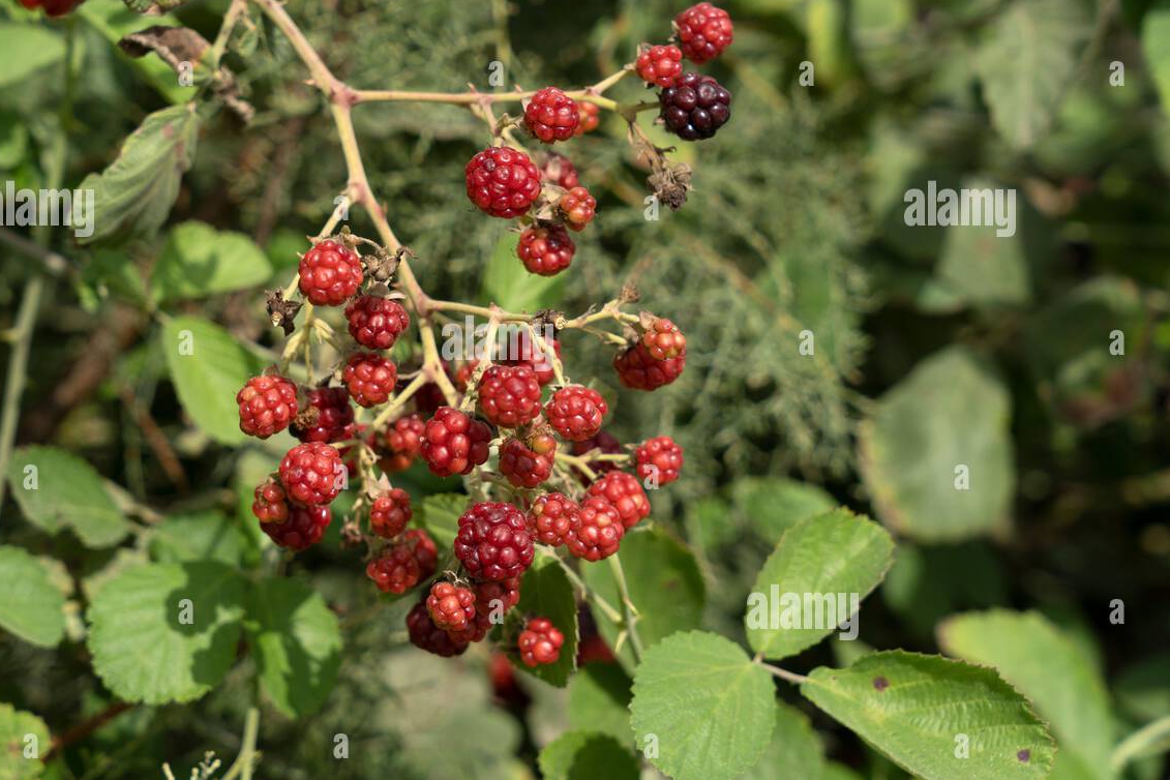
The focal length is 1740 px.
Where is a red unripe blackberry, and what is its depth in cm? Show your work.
Pixel: (493, 541)
Edge pixels: (476, 503), (509, 576)
Size in the image = √((509 − 476)² + (576 − 503)²) = 80 px
Physical size ≈ 1.3 cm
Depth = focal length × physical size ÷ size in the image = 1740 × 1.3 ÷ 80 = 28.3 cm
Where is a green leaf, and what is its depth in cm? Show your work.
Pixel: (939, 720)
Edge pixels: (810, 675), (1052, 760)
Size in the image = √((1052 − 810)² + (760 − 675)²) = 256 px
Physical size ≈ 4.9 cm
Depth = focal length × physical size ÷ size in the image = 1740 × 4.9 ÷ 256 = 33.3 cm
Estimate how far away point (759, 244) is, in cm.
46.3
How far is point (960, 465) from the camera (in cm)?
49.1
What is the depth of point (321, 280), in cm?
29.1
